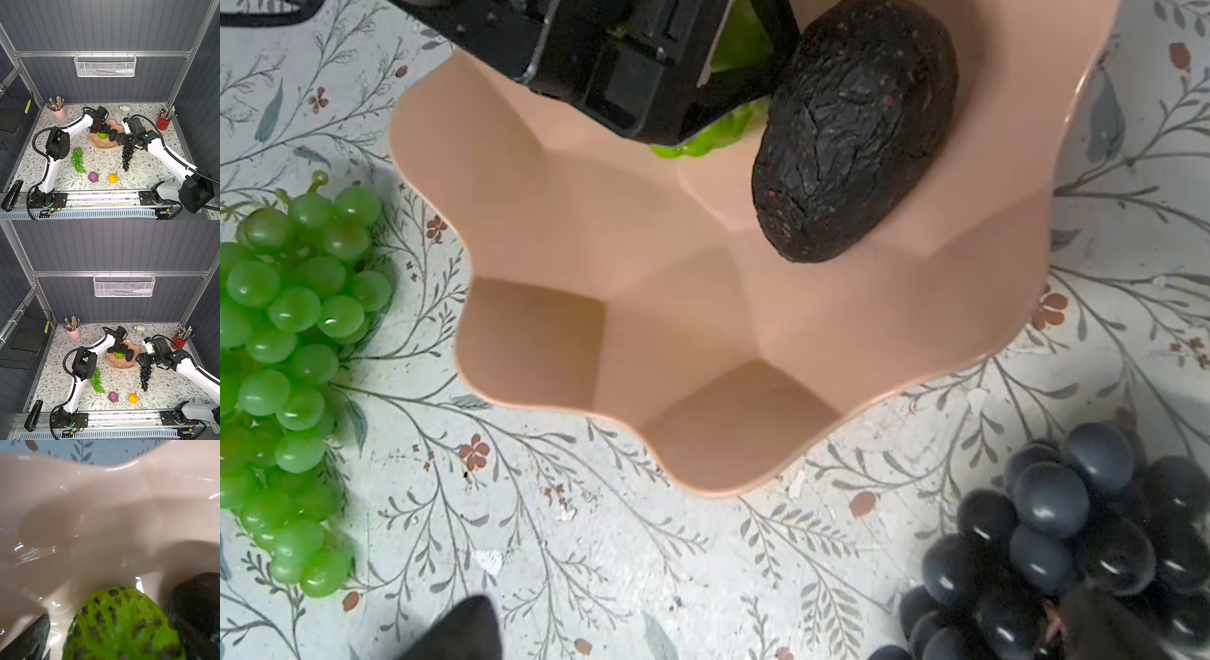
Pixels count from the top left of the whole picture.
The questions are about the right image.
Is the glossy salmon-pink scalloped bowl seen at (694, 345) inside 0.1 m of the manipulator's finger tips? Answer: No.
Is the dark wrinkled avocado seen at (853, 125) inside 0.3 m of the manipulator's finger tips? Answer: Yes.
